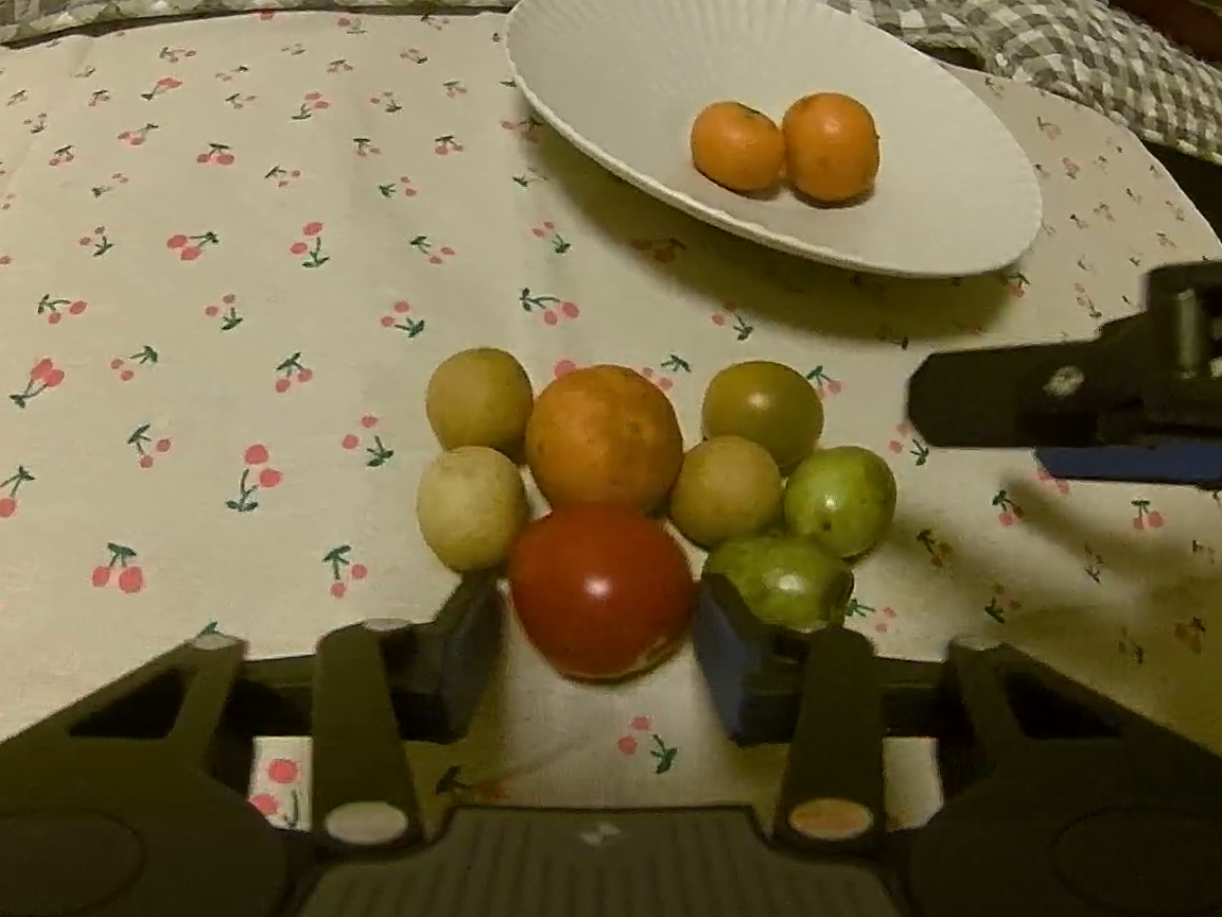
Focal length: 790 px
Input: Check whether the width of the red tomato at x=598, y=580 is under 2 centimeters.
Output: Nope
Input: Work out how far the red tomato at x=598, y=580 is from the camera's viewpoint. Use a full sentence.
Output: The distance from the camera to the red tomato at x=598, y=580 is 14.3 centimeters.
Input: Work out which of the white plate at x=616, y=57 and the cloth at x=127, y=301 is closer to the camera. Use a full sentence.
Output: Of the white plate at x=616, y=57 and the cloth at x=127, y=301, the shallower in depth is the cloth.
